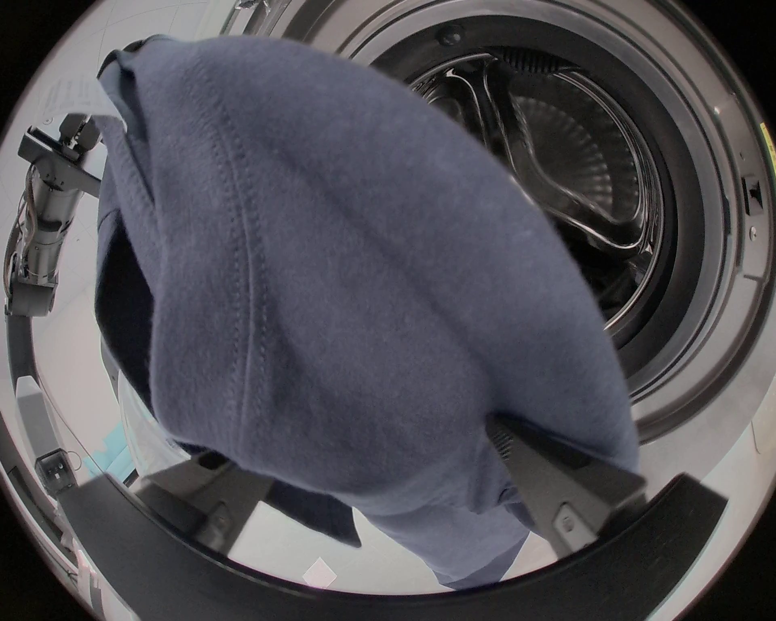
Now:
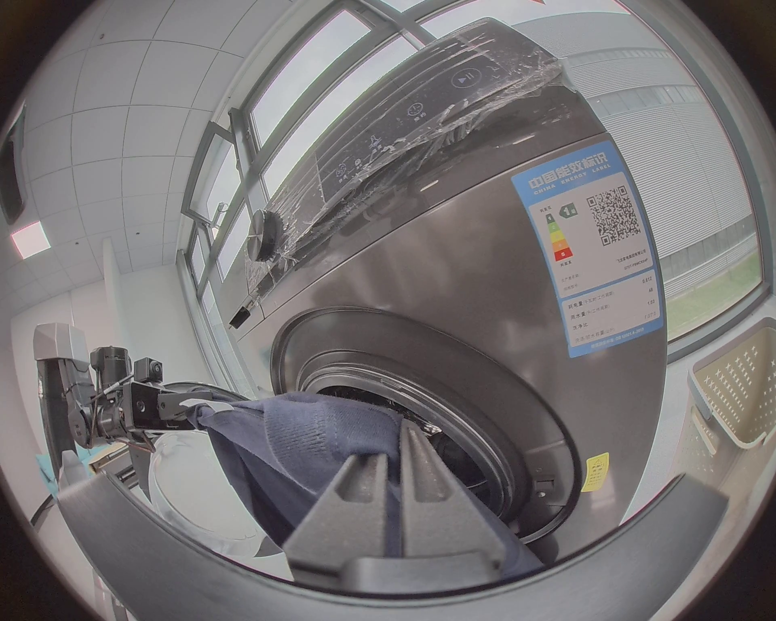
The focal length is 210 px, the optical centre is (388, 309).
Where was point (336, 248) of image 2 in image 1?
out of view
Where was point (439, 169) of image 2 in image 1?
out of view
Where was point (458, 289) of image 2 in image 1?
out of view
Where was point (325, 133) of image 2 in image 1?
out of view
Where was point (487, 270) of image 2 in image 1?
out of view
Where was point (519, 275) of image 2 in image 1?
out of view
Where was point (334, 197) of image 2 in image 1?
out of view
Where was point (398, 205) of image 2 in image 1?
out of view
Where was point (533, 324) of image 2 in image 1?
out of view
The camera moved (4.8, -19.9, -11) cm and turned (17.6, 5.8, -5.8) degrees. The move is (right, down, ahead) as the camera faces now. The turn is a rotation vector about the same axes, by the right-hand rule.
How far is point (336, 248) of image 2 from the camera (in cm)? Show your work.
Match in image 1: out of view, so can't triangulate
Depth: about 16.3 cm
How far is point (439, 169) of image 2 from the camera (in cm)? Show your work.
Match in image 1: out of view, so can't triangulate
Depth: about 10.8 cm
